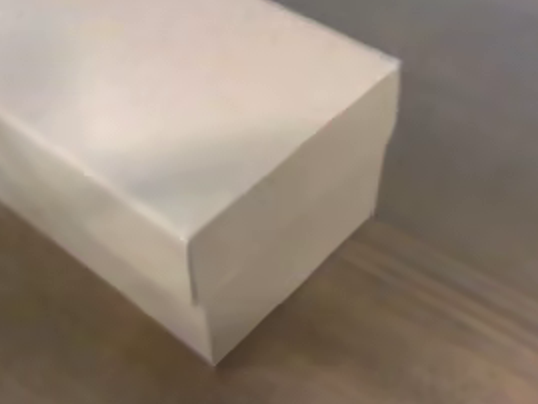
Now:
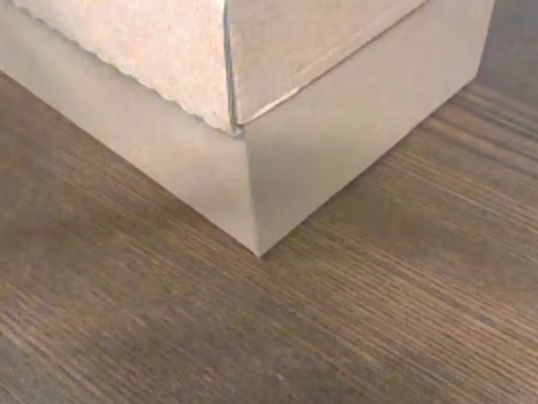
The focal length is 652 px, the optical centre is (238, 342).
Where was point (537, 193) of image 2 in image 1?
[414, 311]
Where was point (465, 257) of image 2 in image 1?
[361, 364]
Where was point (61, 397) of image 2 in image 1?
out of view
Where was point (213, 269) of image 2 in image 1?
[180, 376]
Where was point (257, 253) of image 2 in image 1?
[212, 363]
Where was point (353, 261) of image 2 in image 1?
[282, 368]
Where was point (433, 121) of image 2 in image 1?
[338, 252]
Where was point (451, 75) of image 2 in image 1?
[352, 220]
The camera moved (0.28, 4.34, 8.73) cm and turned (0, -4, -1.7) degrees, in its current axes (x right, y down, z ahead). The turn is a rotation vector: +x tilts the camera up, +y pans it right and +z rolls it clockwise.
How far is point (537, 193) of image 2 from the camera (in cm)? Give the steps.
Same point in image 1: (414, 311)
Lens distortion: small
With the camera's turn undone = (414, 311) rotated by (0, 4, 1.7) degrees = (465, 316)
Disparity in y = 316 - 193 = 123 px
Pixels from centre = 316 - 342 = -26 px
Depth = (focal length * move down - pixels from centre * move ahead) / disparity = (652 * 4.34 - (-26) * 8.73) / 123 = (2829.68 - (-226.98)) / 123 = 3056.66 / 123 = 24.9 cm
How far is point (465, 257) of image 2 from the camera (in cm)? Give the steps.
Same point in image 1: (361, 364)
Lens distortion: small
With the camera's turn undone = (361, 364) rotated by (0, 4, 1.7) degrees = (408, 369)
Disparity in y = 369 - 257 = 112 px
Pixels from centre = 369 - 342 = 27 px
Depth = (focal length * move down - pixels from centre * move ahead) / disparity = (652 * 4.34 - 27 * 8.73) / 112 = (2829.68 - 235.71) / 112 = 2593.97 / 112 = 23.2 cm
